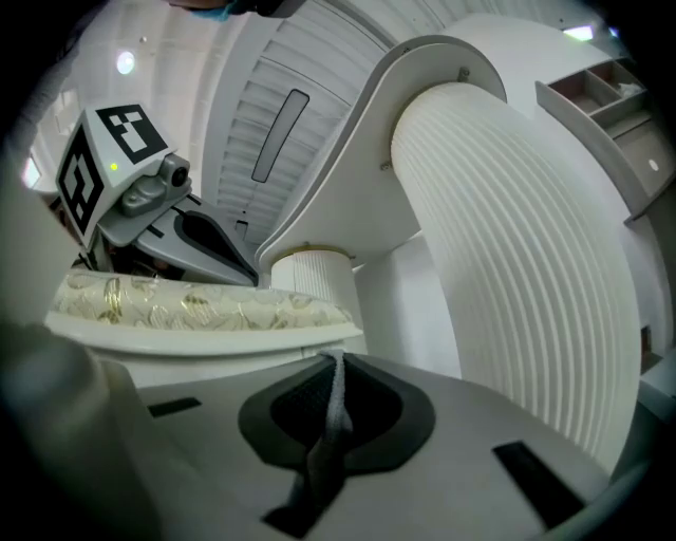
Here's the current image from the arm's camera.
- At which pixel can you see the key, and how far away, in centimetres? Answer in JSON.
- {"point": null, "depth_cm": null}
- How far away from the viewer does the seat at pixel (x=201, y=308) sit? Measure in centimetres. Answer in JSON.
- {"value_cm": 7.0}
